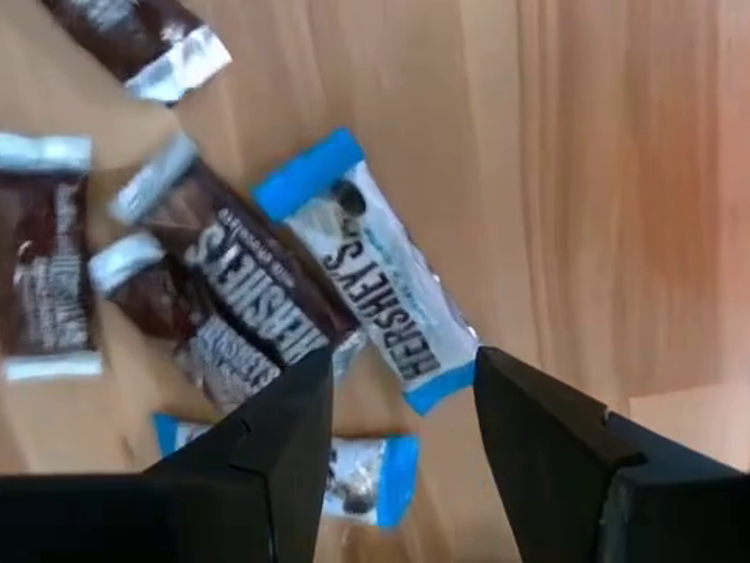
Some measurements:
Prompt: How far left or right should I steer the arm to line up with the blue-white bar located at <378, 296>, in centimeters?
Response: left by 0.5

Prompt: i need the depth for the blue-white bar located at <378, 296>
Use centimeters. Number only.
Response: 16.6

